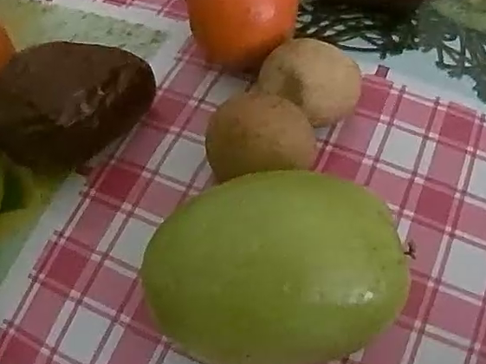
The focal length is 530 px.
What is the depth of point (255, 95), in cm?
12.1
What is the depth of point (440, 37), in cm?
15.9
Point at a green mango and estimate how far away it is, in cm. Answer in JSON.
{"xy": [281, 269], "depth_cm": 8.9}
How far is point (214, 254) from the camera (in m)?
0.092
